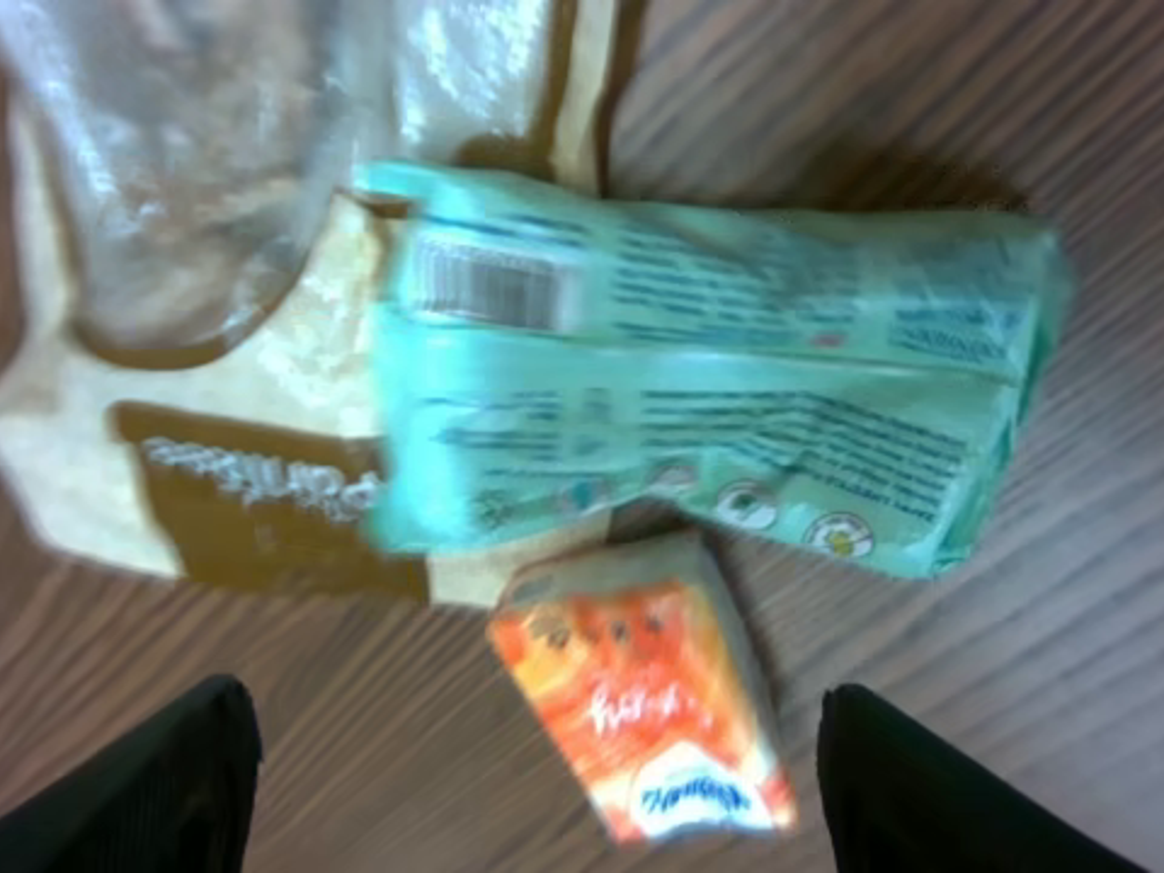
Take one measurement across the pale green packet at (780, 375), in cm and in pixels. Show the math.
True size ≈ 11.0 cm
Edges: (377, 355), (1031, 389)
Size in pixels = sqrt((1031 - 377)^2 + (389 - 355)^2) = 655 px
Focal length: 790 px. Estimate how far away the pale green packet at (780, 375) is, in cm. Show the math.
Depth = focal length * true size / size in pixels = 790 * 11.0 / 655 = 13.3 cm
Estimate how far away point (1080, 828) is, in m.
0.203
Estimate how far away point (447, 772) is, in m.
0.240
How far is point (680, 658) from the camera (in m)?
0.173
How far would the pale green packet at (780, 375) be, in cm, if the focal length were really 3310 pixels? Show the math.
Depth = focal length * true size / size in pixels = 3310 * 11.0 / 655 = 55.6 cm
